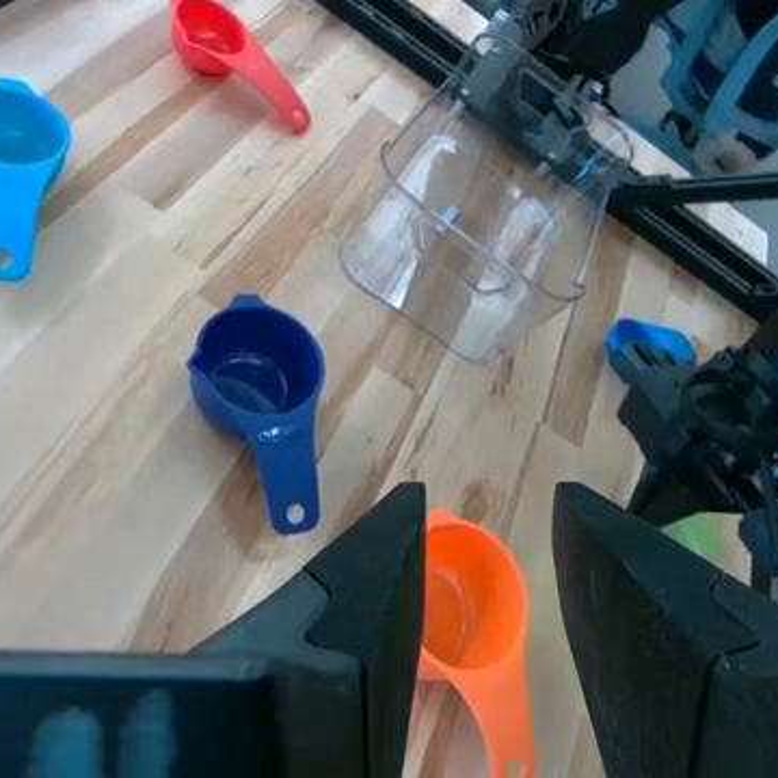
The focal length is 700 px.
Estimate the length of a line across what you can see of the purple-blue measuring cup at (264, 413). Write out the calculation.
True size ~ 6.4 cm
Edges: (204, 413), (314, 413)
Size in the image = 314 - 204 = 110 px
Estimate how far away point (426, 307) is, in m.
0.520
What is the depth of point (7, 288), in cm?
40.8
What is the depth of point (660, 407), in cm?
40.4
